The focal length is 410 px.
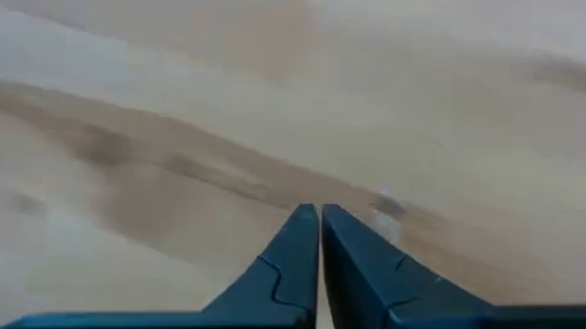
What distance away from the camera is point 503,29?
179mm

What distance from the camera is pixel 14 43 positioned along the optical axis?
9.00 inches

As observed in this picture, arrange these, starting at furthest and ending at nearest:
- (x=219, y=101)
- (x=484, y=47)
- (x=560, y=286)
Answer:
(x=219, y=101), (x=484, y=47), (x=560, y=286)

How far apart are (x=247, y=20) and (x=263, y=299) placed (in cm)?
17.2

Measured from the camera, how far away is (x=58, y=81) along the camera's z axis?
0.22 meters

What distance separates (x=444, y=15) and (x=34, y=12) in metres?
0.22

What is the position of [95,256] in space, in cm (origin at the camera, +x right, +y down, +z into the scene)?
(-9.6, 4.5, 19.9)

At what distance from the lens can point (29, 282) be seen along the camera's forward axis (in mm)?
203

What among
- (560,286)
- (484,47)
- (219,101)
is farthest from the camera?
(219,101)

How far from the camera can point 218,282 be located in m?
0.18

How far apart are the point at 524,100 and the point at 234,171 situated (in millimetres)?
129

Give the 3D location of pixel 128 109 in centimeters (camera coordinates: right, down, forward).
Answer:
(-8.4, -2.8, 20.9)

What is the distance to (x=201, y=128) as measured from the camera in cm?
20.0

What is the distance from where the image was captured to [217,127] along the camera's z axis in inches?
7.80

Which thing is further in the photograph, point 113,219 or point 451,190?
point 113,219

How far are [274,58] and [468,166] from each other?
10.1 centimetres

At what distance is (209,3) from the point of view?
0.21 meters

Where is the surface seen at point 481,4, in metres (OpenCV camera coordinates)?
(0.084, -0.071, 0.183)

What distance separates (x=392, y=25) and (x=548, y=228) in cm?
10.8

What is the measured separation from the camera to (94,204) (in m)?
0.20

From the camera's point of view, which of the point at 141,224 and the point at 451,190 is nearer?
the point at 451,190

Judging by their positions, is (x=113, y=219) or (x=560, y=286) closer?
(x=560, y=286)

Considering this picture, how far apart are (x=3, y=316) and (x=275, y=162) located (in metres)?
0.16
